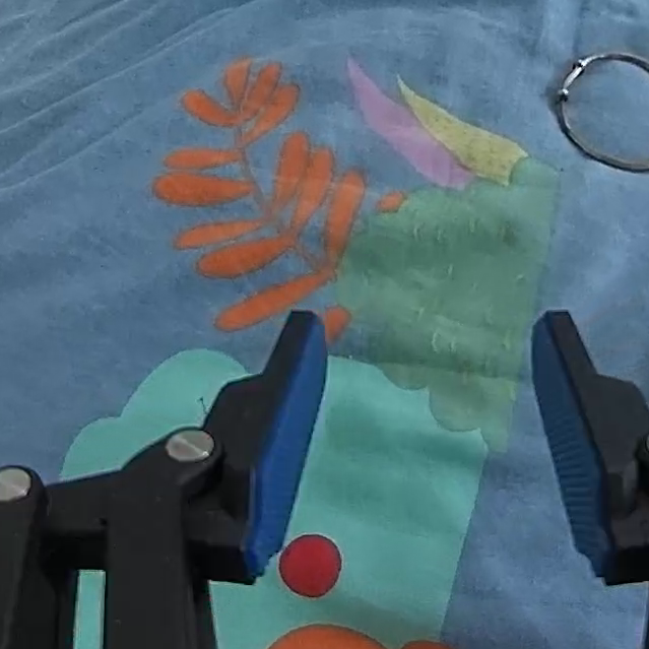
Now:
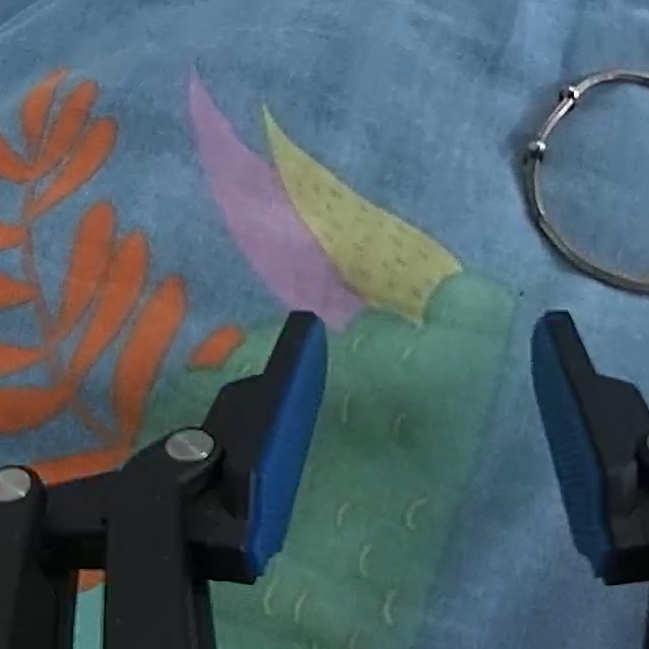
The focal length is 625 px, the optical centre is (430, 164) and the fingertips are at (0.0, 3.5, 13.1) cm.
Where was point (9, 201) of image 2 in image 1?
[222, 137]
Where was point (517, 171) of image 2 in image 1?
[552, 107]
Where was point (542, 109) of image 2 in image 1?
[563, 73]
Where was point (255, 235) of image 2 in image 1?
[404, 143]
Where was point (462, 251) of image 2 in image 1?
[526, 146]
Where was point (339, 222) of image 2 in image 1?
[453, 135]
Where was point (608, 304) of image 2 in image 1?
[612, 174]
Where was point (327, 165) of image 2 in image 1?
[441, 105]
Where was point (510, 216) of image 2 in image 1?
[551, 130]
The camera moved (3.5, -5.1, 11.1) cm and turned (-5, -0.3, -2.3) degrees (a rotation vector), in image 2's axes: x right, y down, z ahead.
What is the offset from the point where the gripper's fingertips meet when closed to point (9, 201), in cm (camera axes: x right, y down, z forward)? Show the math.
Same point in image 1: (222, 137)
Lens distortion: too large to triangulate
Estimated depth ≈ 15.5 cm
Right of the camera ≈ -12.5 cm
Down from the camera ≈ 1.1 cm
From the fingertips = (right, down, depth) - fingertips = (-12.5, 1.1, 15.5) - (0.0, 3.5, 13.1) = (-12.5, -2.4, 2.4) cm
Between the fingers? no
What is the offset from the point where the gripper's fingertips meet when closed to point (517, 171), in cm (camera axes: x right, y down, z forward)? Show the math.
Same point in image 1: (552, 107)
Lens distortion: small
With the camera's turn undone = (552, 107) rotated by (5, 0.3, 2.3) degrees = (560, 56)
Disparity in y = 56 - 171 = -115 px
Pixels from centre = 56 - 164 = -108 px
Depth = (focal length * move down - pixels from centre * move ahead) / disparity = (625 * (-5.1) - (-108) * 11.1) / (-115) = (-3187.5 - (-1198.8)) / (-115) = -1988.7 / (-115) = 17.3 cm
Right of the camera = (x - centre x) * depth / focal length = (517 - 430) * 17.3 / 625 = 2.4 cm
Down from the camera = (y - centre y) * depth / focal length = (171 - 164) * 17.3 / 625 = 0.2 cm
From the fingertips = (right, down, depth) - fingertips = (2.4, 0.2, 17.3) - (0.0, 3.5, 13.1) = (2.4, -3.3, 4.2) cm
Between the fingers? no
